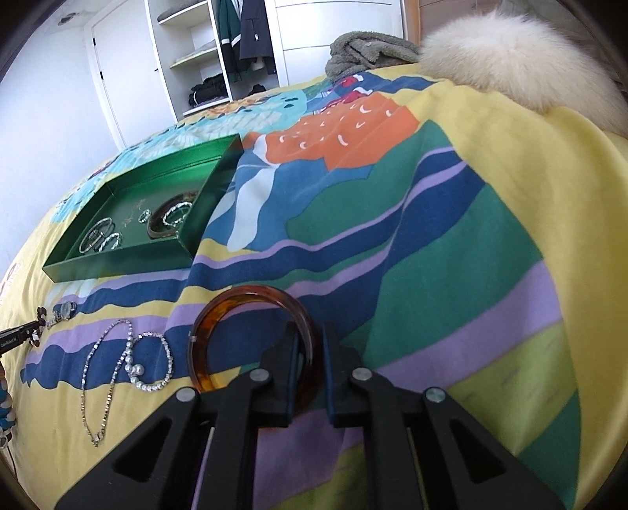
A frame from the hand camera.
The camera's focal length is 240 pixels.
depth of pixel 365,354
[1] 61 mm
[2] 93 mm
2
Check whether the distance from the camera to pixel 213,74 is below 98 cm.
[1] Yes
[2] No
2
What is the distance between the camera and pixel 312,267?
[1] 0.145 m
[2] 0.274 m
1
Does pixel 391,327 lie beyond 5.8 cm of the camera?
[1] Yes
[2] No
1
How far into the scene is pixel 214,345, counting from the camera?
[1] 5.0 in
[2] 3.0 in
1
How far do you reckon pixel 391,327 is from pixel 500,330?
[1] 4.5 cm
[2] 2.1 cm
1
